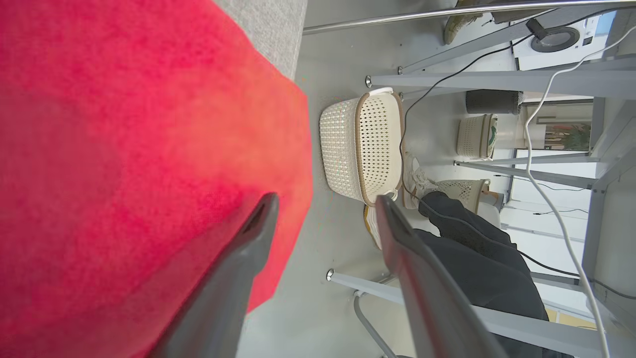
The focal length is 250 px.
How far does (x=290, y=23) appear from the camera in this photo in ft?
0.554

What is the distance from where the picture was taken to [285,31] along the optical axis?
0.165m

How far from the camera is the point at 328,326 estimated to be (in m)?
0.874

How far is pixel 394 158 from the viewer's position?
82.2 cm

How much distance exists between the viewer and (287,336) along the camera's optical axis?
74.0 cm

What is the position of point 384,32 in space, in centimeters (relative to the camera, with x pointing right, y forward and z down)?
(27.5, 97.4, -59.1)

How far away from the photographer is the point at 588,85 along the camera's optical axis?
0.424m

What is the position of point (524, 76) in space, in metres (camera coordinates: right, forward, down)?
(0.452, 0.513, -0.221)

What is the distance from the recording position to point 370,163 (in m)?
0.851

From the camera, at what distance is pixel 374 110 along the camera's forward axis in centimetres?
78.5
